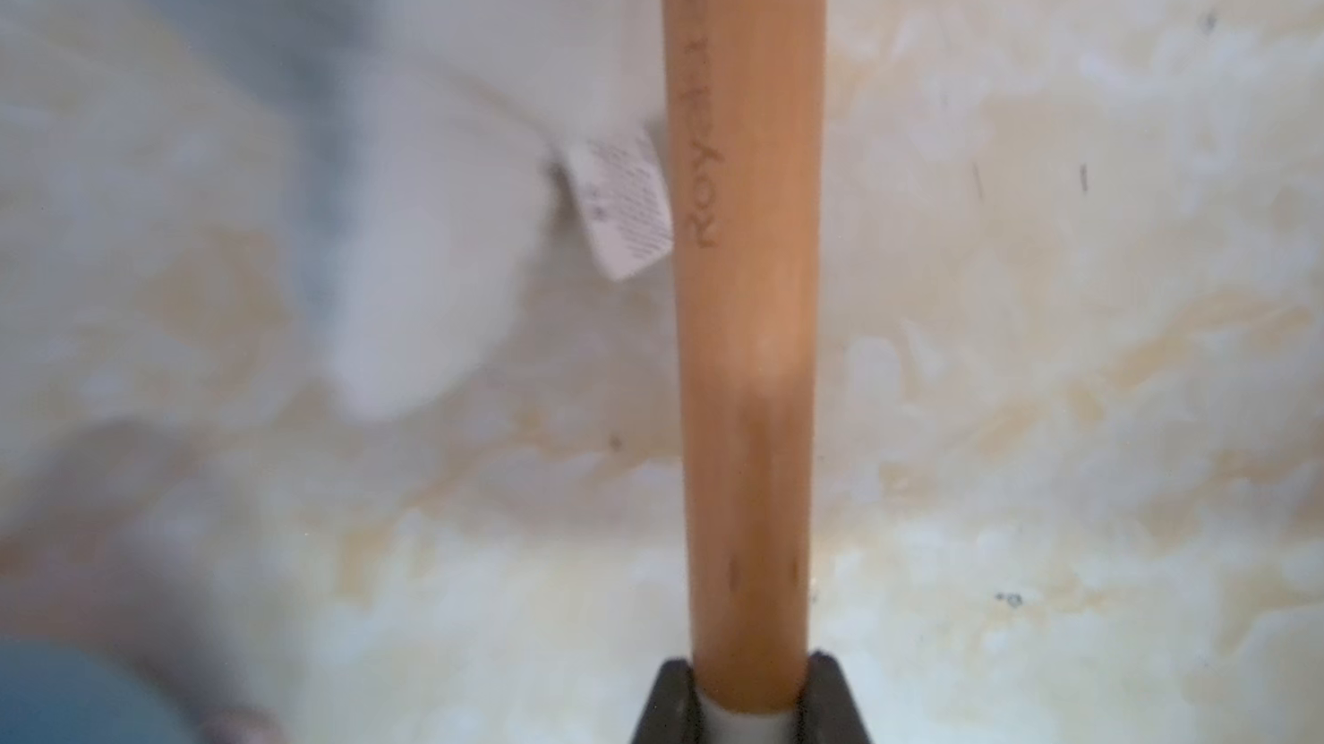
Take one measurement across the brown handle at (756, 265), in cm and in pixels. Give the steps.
Actual span ≈ 1.6 cm
Edge pixels: (674, 265), (817, 265)
Span in the image = 817 - 674 = 143 px
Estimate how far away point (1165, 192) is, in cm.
14.6
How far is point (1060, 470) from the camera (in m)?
0.143
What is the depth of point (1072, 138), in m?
0.149
